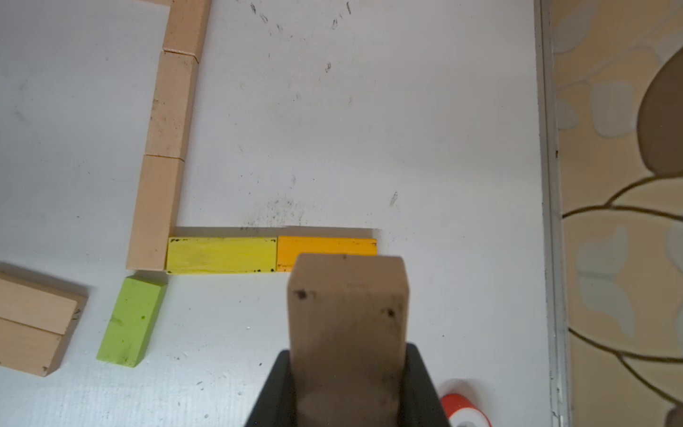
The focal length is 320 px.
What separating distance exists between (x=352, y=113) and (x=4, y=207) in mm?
323

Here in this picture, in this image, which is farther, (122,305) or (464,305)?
(464,305)

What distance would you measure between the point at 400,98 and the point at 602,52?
0.195 metres

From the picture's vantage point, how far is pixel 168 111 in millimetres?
285

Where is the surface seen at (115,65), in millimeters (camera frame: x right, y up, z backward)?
(-216, 132, -290)

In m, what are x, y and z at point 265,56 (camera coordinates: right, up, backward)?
(-0.080, 0.155, -0.323)

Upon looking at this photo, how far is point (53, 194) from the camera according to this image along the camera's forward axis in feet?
0.896

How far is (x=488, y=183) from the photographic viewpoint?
14.58 inches

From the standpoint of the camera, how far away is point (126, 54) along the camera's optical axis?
293 mm

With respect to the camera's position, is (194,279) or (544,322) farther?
(544,322)

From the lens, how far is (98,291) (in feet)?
0.912

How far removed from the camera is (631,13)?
0.917ft

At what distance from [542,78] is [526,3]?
0.379 feet

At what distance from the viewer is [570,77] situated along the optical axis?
0.338 meters

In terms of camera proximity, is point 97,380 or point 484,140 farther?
point 484,140

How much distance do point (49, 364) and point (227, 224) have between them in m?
0.163

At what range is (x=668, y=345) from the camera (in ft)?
0.908
